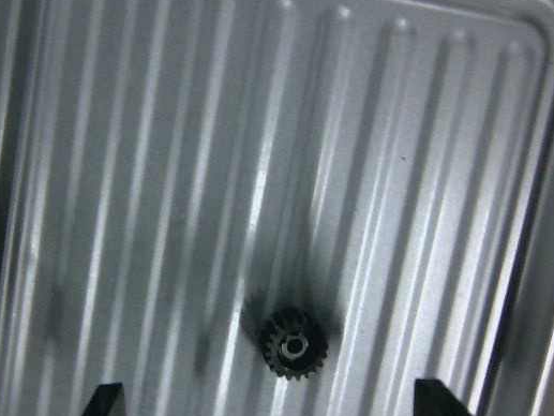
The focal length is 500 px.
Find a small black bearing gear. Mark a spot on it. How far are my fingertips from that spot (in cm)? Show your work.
Where the fingertips would meet: at (266, 395), depth ≈ 16.0 cm
Small black bearing gear: at (293, 339), depth ≈ 16.6 cm
Forward = object depth - fingertip depth = 16.6 - 16.0 = 0.6 cm
Right of the fingertips ≈ 0.9 cm
Down from the fingertips ≈ -1.7 cm
Straight-line distance = sqrt(forward^2 + right^2 + down^2) = sqrt(0.6^2 + 0.9^2 + (-1.7)^2) = 2.0 cm
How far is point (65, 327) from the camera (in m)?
0.170
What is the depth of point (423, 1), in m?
0.161
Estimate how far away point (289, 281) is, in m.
0.171
